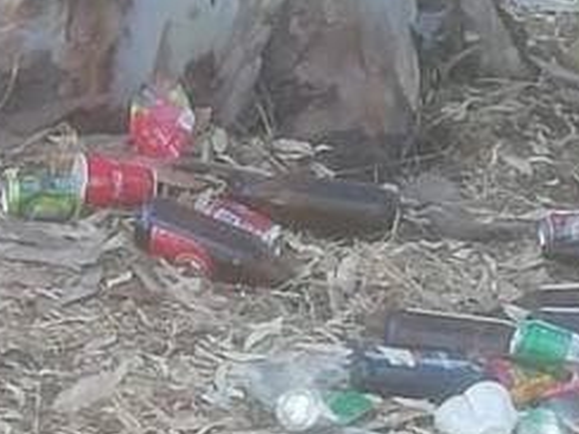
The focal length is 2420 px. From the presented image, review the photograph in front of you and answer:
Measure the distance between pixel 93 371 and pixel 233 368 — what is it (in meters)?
0.20

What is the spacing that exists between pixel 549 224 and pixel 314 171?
1.38ft

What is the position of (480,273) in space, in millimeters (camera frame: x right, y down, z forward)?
(300, 90, 3807)

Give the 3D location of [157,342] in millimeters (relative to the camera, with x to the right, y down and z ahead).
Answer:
(-190, 182, 3539)

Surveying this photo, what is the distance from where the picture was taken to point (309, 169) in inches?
158

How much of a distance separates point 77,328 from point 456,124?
98 centimetres

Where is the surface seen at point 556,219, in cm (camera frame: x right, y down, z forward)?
(43, 0, 385)

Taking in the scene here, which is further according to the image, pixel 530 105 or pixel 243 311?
pixel 530 105

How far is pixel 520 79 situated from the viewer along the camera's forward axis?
14.5 feet

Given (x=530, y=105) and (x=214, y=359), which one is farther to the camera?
(x=530, y=105)

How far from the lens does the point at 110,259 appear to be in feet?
12.2

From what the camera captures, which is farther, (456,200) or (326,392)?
(456,200)

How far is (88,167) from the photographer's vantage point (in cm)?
384

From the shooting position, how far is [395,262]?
3.78 m

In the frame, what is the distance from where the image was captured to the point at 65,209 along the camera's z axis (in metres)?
3.80

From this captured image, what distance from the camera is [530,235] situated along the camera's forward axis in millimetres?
3921

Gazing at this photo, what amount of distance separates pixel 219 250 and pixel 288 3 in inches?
22.1

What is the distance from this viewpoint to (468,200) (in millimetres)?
4060

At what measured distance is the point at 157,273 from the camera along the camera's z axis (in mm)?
3694

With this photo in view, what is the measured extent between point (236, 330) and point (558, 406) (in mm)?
501

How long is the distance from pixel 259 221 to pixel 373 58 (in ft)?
1.60
